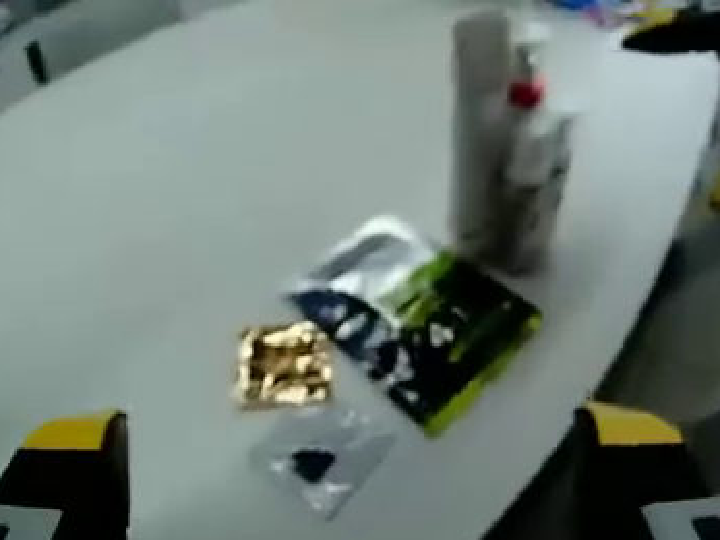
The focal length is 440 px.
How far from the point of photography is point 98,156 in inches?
19.72

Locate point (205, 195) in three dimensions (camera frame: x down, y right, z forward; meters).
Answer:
(-0.072, -0.153, 0.414)

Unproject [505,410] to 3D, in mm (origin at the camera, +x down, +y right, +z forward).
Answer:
(87, 89, 249)

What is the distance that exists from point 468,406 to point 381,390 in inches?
2.14

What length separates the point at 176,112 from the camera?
0.56 metres

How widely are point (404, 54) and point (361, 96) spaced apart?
6.25 inches

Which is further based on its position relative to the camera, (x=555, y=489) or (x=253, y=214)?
(x=253, y=214)

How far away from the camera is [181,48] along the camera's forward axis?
776 mm

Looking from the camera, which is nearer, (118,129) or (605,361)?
(605,361)

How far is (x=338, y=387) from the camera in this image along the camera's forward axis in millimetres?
269

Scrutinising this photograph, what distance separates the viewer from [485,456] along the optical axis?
23.1 centimetres

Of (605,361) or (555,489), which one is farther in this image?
(605,361)

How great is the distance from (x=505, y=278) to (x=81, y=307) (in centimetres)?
34.9

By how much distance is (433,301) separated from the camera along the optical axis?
30.3 cm

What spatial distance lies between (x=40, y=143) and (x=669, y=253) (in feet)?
2.83

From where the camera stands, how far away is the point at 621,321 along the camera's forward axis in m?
0.28

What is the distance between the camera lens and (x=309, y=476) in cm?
23.2

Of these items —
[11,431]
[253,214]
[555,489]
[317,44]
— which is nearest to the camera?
[555,489]

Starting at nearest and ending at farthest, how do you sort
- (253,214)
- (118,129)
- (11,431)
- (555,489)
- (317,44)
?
(555,489)
(11,431)
(253,214)
(118,129)
(317,44)

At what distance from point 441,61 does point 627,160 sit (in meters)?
0.32

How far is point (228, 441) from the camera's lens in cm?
24.8

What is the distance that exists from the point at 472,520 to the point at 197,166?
42.6 cm

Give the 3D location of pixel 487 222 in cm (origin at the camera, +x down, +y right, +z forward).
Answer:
(-3.1, 8.7, 29.1)
